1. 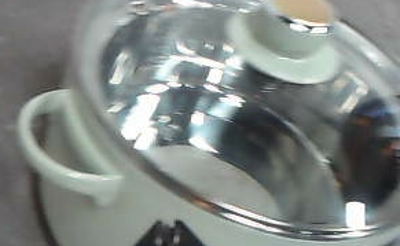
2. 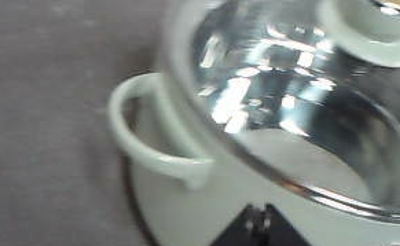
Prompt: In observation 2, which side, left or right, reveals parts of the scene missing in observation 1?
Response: Left

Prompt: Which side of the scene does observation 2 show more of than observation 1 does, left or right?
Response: Left

